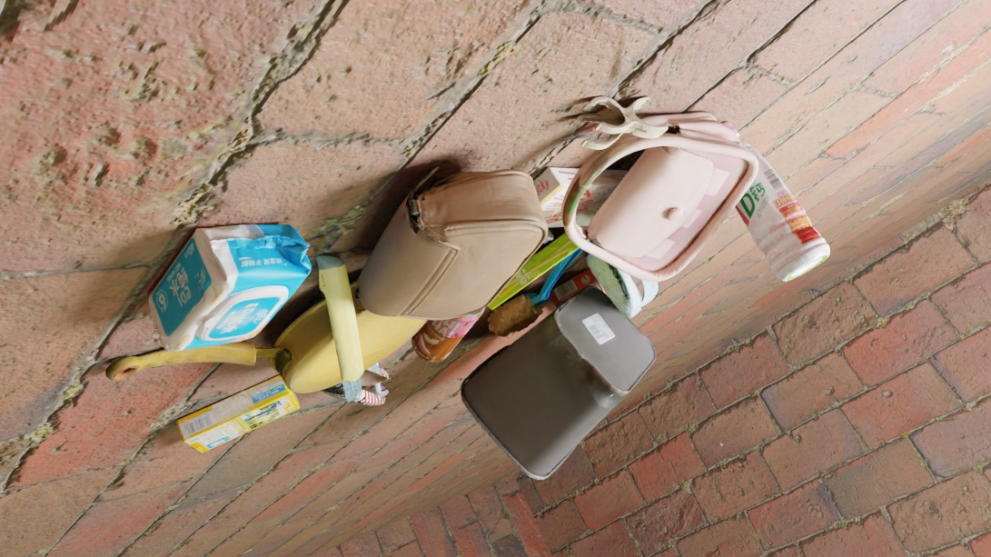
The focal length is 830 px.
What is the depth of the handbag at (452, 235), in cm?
80.4
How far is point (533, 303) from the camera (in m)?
1.17
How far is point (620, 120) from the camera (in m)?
0.78
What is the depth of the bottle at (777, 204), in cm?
97.7
